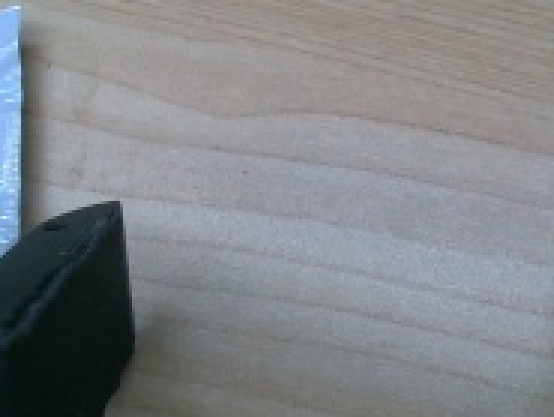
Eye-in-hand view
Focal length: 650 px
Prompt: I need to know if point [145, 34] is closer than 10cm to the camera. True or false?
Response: False.

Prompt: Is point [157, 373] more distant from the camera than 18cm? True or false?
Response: False.

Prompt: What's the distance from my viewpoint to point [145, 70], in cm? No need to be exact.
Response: Approx. 13cm.

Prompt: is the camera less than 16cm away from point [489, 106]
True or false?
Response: True.

